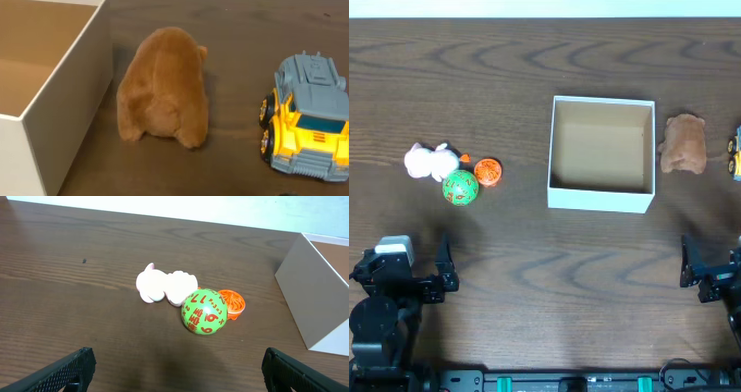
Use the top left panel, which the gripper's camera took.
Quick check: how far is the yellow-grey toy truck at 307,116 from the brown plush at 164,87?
~109 millimetres

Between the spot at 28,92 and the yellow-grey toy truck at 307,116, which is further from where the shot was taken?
The spot at 28,92 is farther.

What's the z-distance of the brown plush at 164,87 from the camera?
It's 279 millimetres away.

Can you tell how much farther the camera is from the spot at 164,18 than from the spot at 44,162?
The gap is 293 millimetres.

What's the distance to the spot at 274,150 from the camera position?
Close to 285 millimetres.

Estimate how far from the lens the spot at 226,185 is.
Close to 293 millimetres.

